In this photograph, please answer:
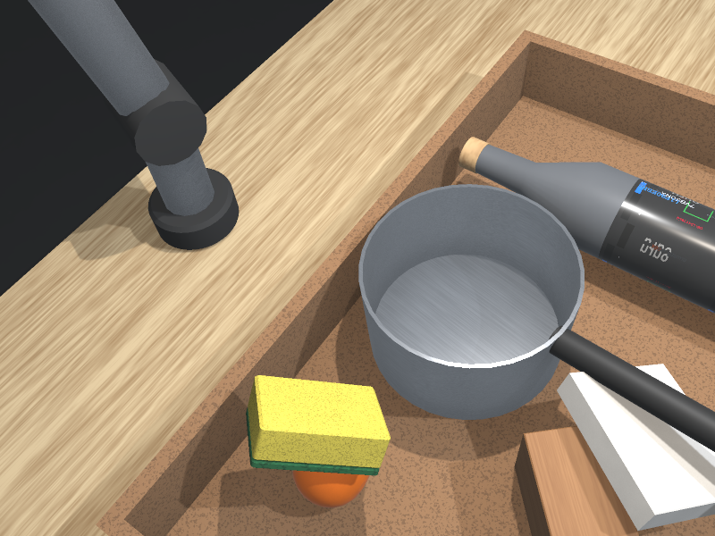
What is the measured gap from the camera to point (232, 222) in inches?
28.11

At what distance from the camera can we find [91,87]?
211.8 cm

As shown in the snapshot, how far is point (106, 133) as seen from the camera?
2001 millimetres

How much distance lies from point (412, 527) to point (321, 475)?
85mm

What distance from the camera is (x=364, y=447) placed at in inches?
19.03

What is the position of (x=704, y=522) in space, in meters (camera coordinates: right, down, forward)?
(0.251, 0.183, 0.526)

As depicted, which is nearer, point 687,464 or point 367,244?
point 687,464

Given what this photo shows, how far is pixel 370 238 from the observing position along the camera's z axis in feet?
1.897

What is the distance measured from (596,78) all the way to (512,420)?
1.169 feet

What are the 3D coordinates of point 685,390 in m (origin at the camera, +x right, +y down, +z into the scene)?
(0.263, 0.099, 0.584)

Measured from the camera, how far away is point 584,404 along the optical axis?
48.9 cm

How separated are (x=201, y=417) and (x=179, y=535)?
100 millimetres

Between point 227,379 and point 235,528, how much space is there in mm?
114

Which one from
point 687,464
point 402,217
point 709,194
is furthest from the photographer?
point 709,194

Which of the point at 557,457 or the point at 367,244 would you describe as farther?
the point at 367,244

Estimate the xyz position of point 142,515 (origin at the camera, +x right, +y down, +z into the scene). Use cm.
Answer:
(-15.0, 17.3, 50.7)

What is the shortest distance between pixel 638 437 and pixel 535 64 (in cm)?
42.4

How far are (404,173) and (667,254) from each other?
0.745 feet

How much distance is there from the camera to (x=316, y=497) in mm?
519

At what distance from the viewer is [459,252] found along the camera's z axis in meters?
0.672

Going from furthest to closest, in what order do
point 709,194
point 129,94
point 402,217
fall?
point 709,194 > point 402,217 > point 129,94

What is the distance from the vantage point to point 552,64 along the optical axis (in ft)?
2.426
